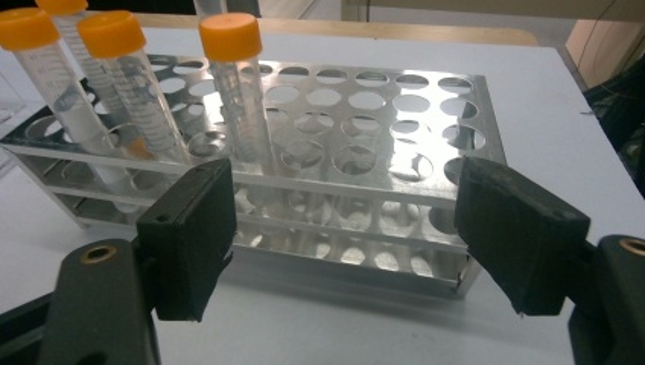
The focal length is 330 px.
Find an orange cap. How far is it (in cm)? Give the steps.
Position in the image: (228, 31)
Endpoints: (202, 41), (259, 33)
Apparent span = √((259 - 202)² + (41 - 33)²) = 58 px
Actual span ≈ 2.0 cm
Depth = focal length · actual span / apparent span = 330 · 2.0 / 58 = 11.4 cm
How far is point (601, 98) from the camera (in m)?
1.179
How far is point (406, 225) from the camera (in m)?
0.150
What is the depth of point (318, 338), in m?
0.163
